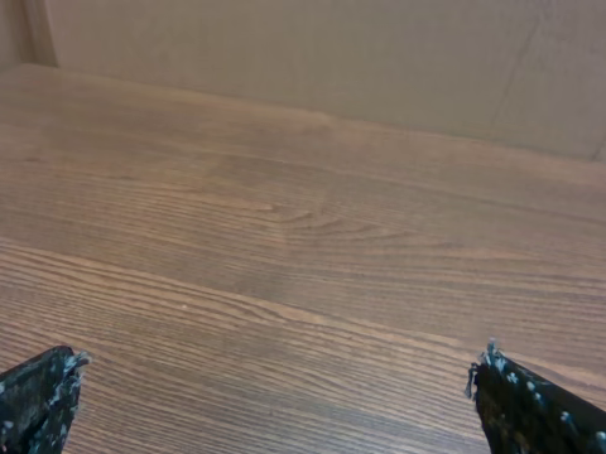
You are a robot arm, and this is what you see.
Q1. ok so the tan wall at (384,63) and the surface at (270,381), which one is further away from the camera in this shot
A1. Probably the tan wall at (384,63).

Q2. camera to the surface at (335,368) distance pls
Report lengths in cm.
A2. 27 cm from the camera.

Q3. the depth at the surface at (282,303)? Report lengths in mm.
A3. Roughly 311 mm from the viewpoint.

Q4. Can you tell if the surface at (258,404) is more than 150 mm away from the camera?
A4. yes

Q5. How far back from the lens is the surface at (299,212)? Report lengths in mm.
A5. That's 404 mm.

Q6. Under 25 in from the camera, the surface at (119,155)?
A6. yes

